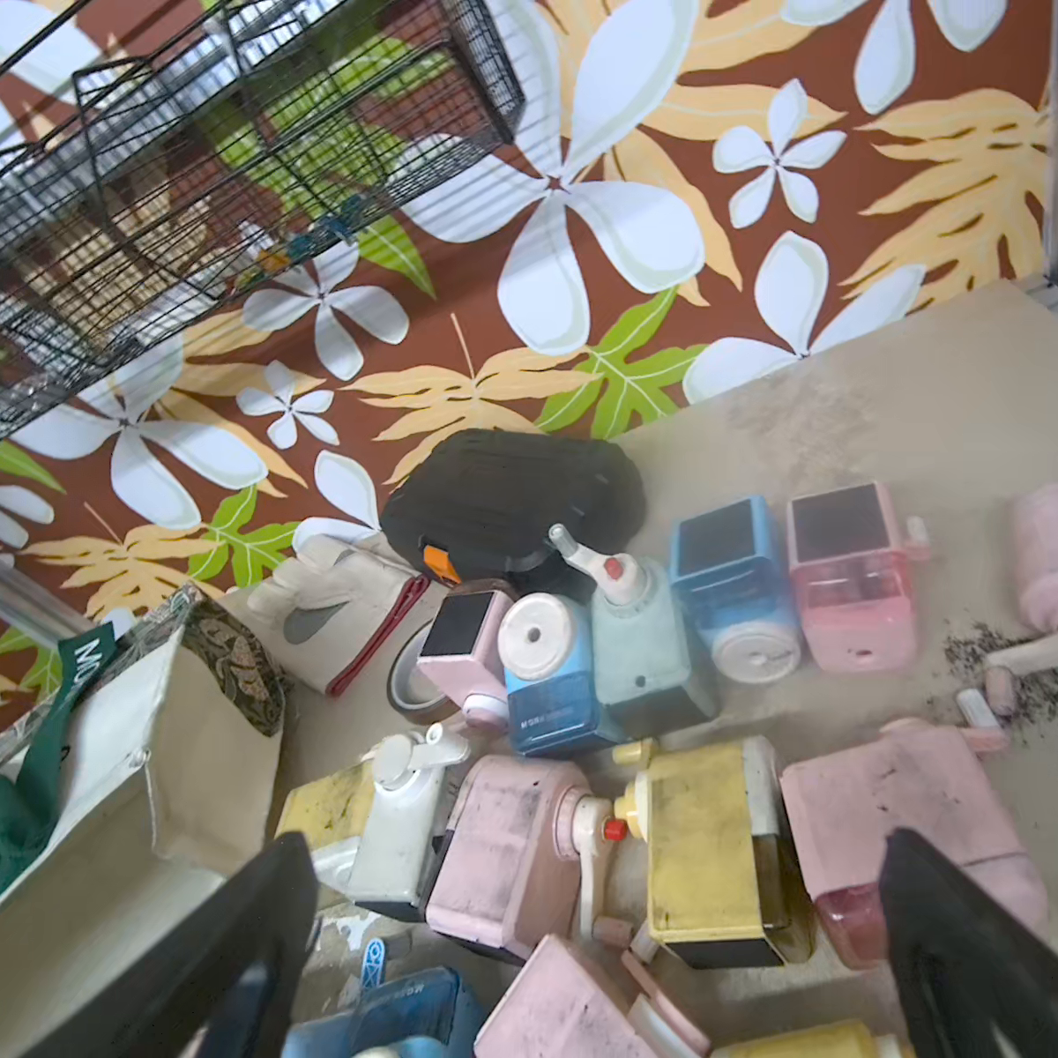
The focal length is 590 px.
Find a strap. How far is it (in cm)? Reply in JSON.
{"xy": [17, 806], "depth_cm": 32.6}
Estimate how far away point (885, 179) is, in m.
0.476
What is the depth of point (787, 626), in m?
0.315
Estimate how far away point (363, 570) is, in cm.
60.0
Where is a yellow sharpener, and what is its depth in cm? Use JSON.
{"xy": [704, 806], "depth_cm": 27.0}
